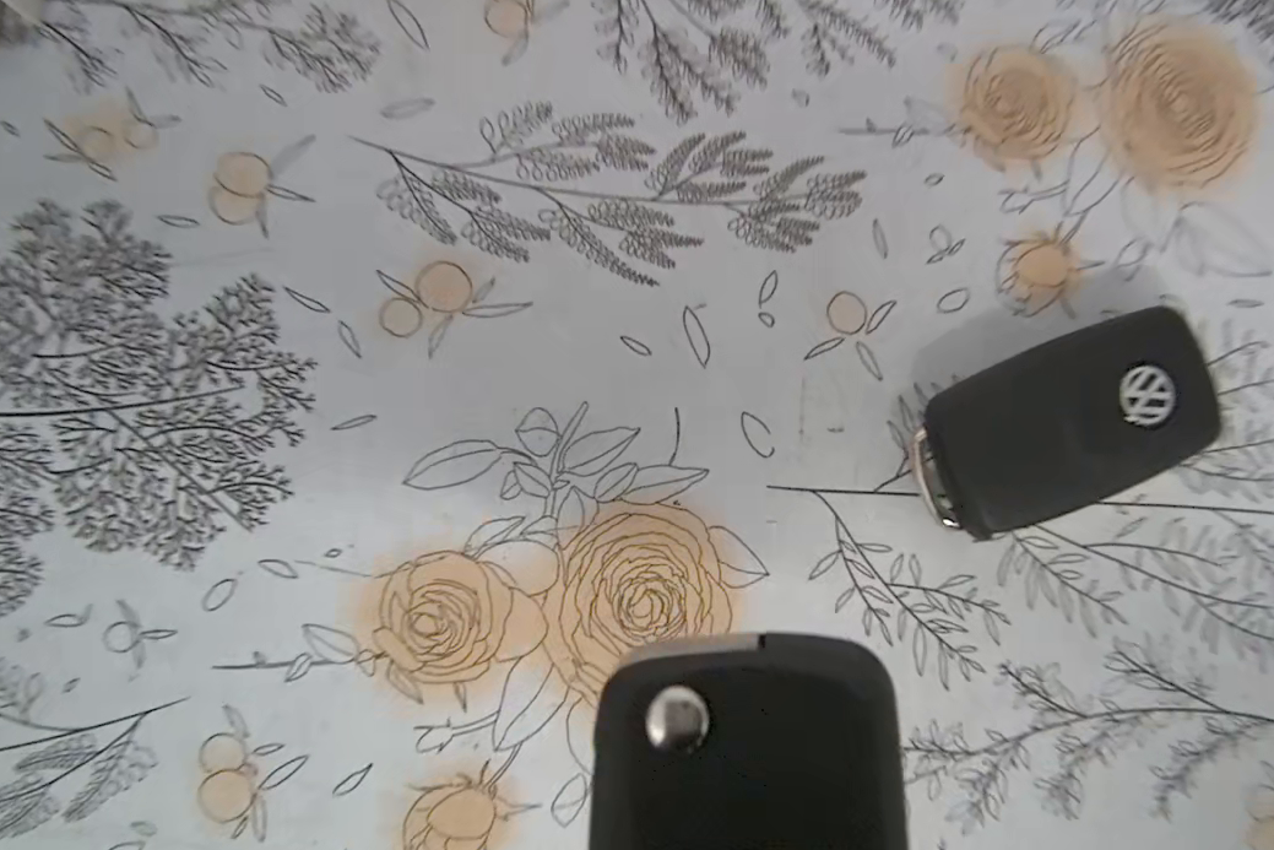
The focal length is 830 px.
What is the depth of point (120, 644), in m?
0.17
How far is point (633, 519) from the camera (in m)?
0.18
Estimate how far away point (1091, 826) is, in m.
0.19
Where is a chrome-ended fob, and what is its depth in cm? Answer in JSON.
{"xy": [1090, 413], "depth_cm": 17.7}
